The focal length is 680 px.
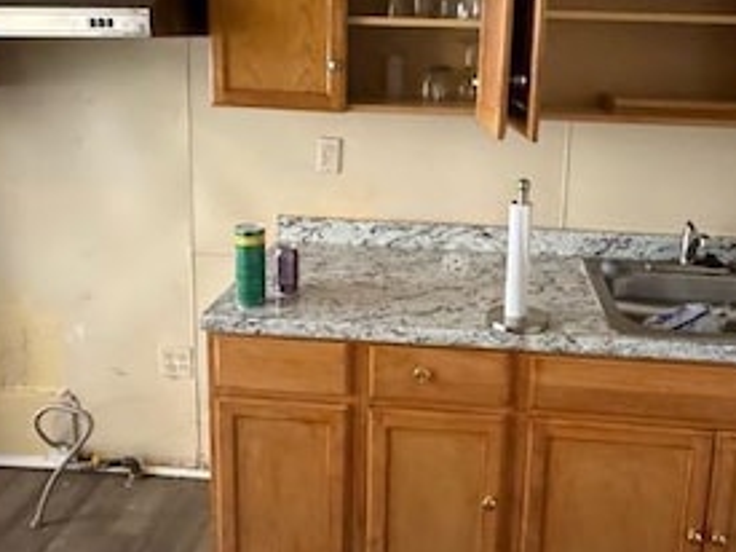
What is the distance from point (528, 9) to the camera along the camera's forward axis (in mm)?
1407

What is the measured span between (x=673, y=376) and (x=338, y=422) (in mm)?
805

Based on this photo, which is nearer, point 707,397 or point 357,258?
point 707,397

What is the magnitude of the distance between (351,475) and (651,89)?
4.47 feet

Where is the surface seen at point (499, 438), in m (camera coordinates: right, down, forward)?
(0.33, 0.37, 1.73)

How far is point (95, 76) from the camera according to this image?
7.19 ft

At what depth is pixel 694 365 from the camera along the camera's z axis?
157 centimetres

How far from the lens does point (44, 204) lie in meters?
2.38

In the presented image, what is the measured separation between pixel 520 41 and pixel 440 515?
1.18m

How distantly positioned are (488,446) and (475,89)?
93cm

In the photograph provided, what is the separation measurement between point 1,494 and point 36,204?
0.97 metres

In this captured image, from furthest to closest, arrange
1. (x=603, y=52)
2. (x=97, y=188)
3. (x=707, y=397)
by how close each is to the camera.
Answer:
1. (x=97, y=188)
2. (x=603, y=52)
3. (x=707, y=397)

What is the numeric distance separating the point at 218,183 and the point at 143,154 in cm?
26

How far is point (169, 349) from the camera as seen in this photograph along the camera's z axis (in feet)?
8.08

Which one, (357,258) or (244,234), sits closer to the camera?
(244,234)

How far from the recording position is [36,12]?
162 cm

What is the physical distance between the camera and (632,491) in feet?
5.62

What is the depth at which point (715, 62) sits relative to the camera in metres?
1.86

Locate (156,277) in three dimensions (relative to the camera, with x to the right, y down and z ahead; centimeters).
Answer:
(-68, -2, 239)

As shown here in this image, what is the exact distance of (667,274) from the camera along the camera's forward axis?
78.1 inches

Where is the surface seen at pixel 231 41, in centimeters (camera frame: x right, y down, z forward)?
(-36, -64, 181)

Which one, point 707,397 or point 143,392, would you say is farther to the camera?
point 143,392

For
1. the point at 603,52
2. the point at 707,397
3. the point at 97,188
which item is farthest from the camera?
the point at 97,188
